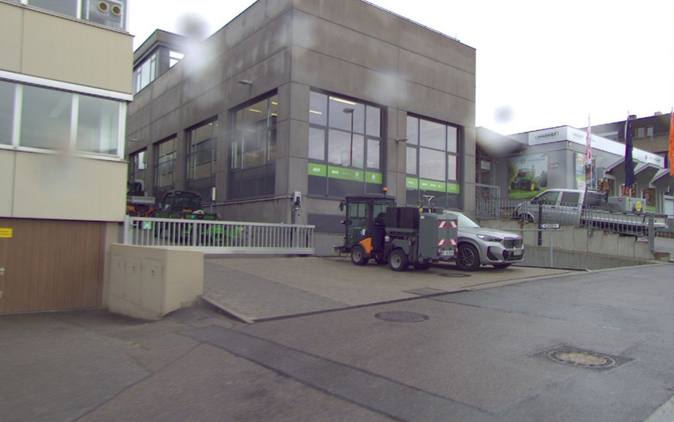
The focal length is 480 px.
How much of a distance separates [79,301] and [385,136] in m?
11.8

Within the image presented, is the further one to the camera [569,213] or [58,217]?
[569,213]

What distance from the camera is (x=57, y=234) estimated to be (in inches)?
444

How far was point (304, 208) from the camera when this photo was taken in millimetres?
15747

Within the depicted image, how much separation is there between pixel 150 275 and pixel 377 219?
6.91 meters

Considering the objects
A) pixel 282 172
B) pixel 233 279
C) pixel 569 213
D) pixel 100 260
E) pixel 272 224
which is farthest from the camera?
pixel 569 213

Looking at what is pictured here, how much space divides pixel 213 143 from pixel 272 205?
608cm

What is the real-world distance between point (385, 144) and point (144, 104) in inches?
645

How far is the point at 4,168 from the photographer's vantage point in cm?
1051

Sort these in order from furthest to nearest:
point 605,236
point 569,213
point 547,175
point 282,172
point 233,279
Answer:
point 547,175 → point 569,213 → point 605,236 → point 282,172 → point 233,279

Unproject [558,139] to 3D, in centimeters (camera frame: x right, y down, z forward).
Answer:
(1300, -405, 2944)

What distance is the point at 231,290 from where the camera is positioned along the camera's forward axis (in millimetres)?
8718

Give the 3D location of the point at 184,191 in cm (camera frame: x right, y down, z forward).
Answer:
(-602, -72, 1868)

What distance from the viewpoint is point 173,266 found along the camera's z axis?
7839 millimetres

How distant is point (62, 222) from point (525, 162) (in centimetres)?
2689

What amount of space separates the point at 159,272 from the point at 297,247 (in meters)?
7.39

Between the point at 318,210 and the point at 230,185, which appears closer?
the point at 318,210

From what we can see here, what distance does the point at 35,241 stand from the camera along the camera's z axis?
10975mm

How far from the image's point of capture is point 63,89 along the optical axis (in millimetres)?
11328

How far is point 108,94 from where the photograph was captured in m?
11.9

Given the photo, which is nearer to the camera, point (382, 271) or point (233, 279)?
point (233, 279)

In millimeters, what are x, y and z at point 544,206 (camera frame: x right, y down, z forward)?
(8666, -178, 20954)

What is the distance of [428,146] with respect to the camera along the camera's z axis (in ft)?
65.7
